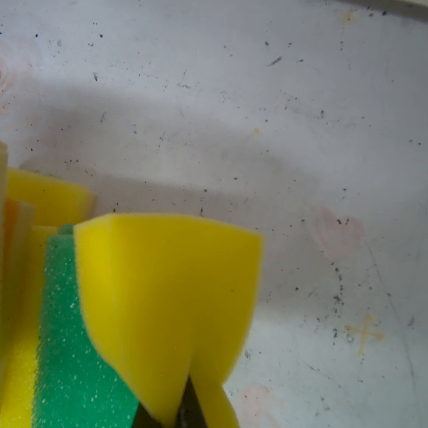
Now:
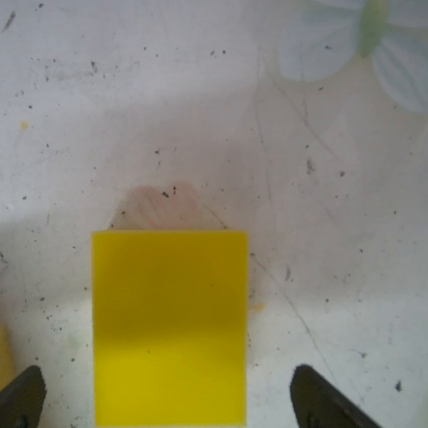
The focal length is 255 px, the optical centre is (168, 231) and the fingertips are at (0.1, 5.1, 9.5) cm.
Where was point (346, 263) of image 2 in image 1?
out of view
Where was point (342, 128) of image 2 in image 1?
out of view
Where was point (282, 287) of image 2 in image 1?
[403, 330]
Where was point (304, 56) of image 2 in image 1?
out of view
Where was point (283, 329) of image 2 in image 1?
[392, 362]
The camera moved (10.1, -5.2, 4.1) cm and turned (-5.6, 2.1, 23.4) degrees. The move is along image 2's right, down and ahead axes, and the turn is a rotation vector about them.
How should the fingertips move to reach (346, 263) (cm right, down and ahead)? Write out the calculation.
Same point in image 1: out of view, so can't triangulate
Depth by eye ≈ 14.2 cm
Right of the camera = (x - centre x) × depth / focal length = (346 - 168) × 14.2 / 255 = 9.9 cm
Down from the camera = (y - centre y) × depth / focal length = (263 - 231) × 14.2 / 255 = 1.8 cm
From the fingertips = (right, down, depth) - fingertips = (9.9, 1.8, 14.2) - (0.1, 5.1, 9.5) = (9.8, -3.3, 4.7) cm
Would closing now pinch that exact spot? no
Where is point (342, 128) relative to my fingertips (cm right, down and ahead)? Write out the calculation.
Same point in image 1: out of view, so can't triangulate
Depth by eye ≈ 13.7 cm
Right of the camera ≈ 9.4 cm
Down from the camera ≈ -5.2 cm
From the fingertips = (right, down, depth) - fingertips = (9.4, -5.2, 13.7) - (0.1, 5.1, 9.5) = (9.3, -10.3, 4.2) cm
Would closing now pinch that exact spot? no
